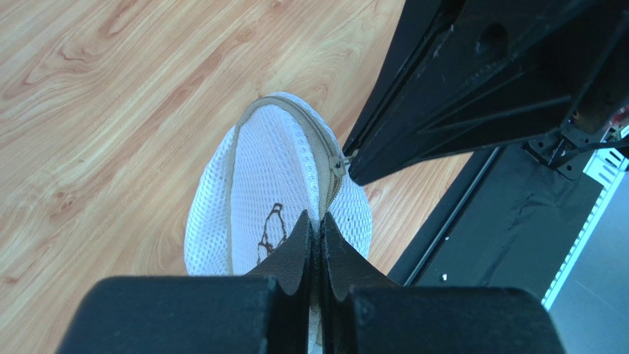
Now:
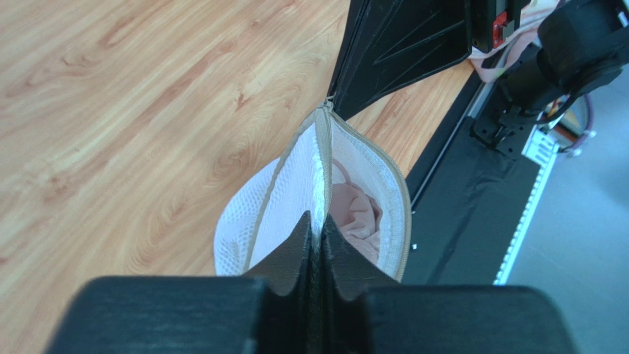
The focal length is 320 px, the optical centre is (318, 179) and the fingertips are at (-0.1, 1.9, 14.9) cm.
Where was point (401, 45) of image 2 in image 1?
[462, 115]
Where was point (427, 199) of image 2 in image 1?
[463, 223]
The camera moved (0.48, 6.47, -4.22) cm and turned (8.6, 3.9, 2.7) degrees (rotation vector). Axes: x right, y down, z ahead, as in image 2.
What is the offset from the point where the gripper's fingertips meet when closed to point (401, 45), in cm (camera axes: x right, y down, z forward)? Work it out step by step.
Same point in image 1: (462, 115)
Lens distortion: small
Without the rotation = (462, 115) rotated by (-8.6, -3.9, -2.7) degrees = (432, 159)
Disparity in y = 159 - 45 = 114 px
Pixels from centre = 159 - 179 = -20 px
Depth = (focal length * move down - pixels from centre * move ahead) / disparity = (320 * 6.47 - (-20) * (-4.22)) / 114 = (2070.4 - 84.4) / 114 = 1986 / 114 = 17.4 cm
Right of the camera = (x - centre x) * depth / focal length = (401 - 318) * 17.4 / 320 = 4.5 cm
Down from the camera = (y - centre y) * depth / focal length = (45 - 179) * 17.4 / 320 = -7.3 cm
Offset = (right, down, depth) - fingertips = (4.5, -7.3, 17.4) - (-0.1, 1.9, 14.9) = (4.6, -9.2, 2.5) cm
Between the fingers? no
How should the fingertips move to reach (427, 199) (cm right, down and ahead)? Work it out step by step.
Same point in image 1: (463, 223)
Lens distortion: small
Without the rotation = (463, 223) rotated by (-8.6, -3.9, -2.7) degrees = (444, 265)
Disparity in y = 265 - 199 = 66 px
Pixels from centre = 265 - 179 = 86 px
Depth = (focal length * move down - pixels from centre * move ahead) / disparity = (320 * 6.47 - 86 * (-4.22)) / 66 = (2070.4 - (-362.92)) / 66 = 2433.32 / 66 = 36.9 cm
Right of the camera = (x - centre x) * depth / focal length = (427 - 318) * 36.9 / 320 = 12.6 cm
Down from the camera = (y - centre y) * depth / focal length = (199 - 179) * 36.9 / 320 = 2.3 cm
Offset = (right, down, depth) - fingertips = (12.6, 2.3, 36.9) - (-0.1, 1.9, 14.9) = (12.7, 0.4, 22.0) cm
Between the fingers? no
